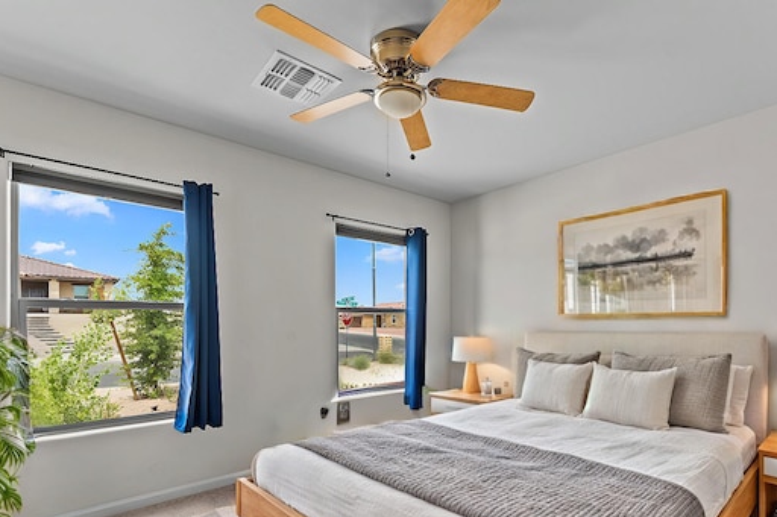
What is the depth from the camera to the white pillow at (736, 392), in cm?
278.7
